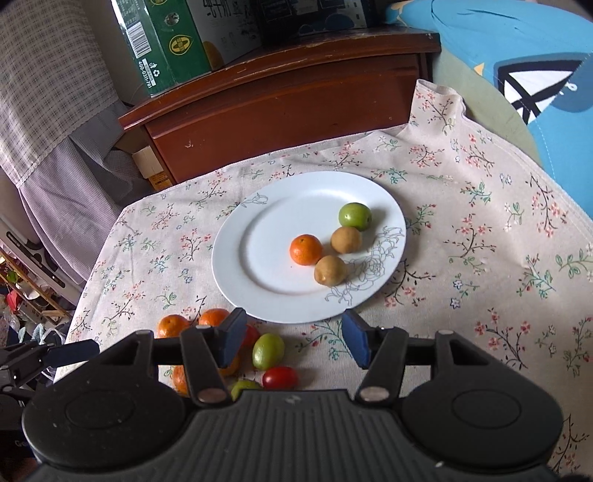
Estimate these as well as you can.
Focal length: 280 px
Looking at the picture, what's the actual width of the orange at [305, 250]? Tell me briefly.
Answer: Looks like 3.1cm.
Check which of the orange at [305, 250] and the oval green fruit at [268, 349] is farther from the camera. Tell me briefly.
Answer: It would be the orange.
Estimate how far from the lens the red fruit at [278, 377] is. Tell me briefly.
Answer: The red fruit at [278, 377] sits about 18.9cm away.
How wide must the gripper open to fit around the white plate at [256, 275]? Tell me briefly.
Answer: I'd estimate 20.1cm.
